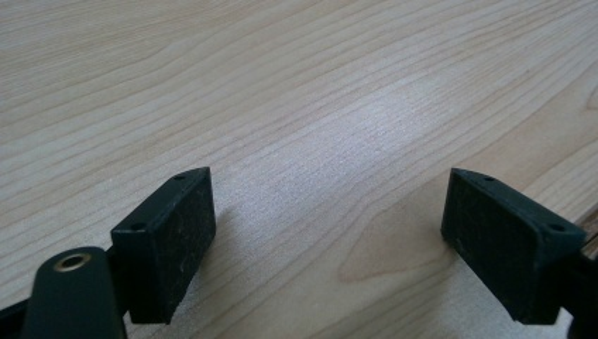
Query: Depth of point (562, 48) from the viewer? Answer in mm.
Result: 147
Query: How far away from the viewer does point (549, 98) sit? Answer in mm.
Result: 132
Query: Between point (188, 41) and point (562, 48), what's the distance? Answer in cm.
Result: 18.1
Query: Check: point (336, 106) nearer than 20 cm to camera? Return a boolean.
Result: true
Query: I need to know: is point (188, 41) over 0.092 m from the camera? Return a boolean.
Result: true
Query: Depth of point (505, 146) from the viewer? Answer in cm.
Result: 12.1
